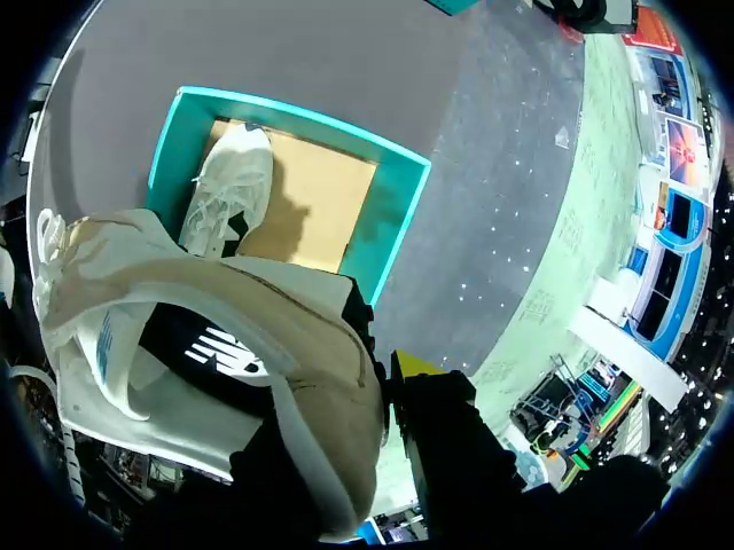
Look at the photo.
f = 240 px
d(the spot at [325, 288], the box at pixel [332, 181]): 27 centimetres.
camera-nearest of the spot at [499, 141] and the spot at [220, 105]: The spot at [220, 105].
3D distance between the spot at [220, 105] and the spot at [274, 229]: 21 centimetres.
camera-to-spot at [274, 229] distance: 36 centimetres.
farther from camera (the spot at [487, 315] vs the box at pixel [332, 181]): The spot at [487, 315].
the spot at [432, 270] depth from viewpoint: 151 centimetres.
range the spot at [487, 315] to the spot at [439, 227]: 104 centimetres.
